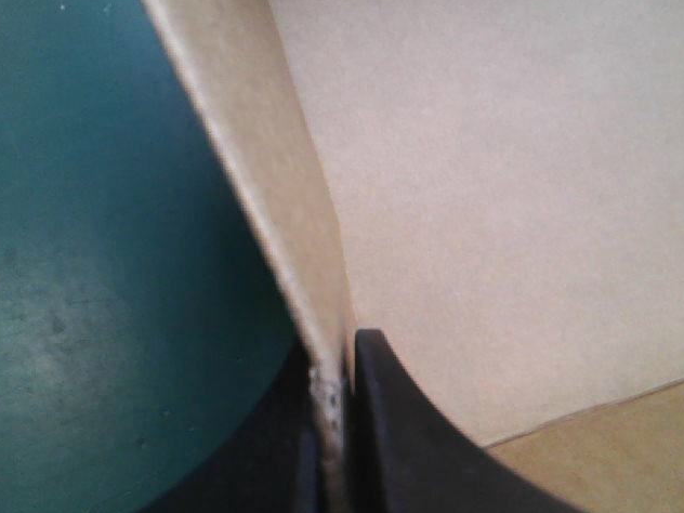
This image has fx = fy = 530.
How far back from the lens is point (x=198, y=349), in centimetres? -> 17.8
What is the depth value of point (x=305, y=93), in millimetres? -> 163
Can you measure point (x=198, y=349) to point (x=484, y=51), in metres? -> 0.134
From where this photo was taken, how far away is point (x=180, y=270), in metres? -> 0.172
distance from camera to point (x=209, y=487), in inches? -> 2.6
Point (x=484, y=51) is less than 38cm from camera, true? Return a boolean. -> true
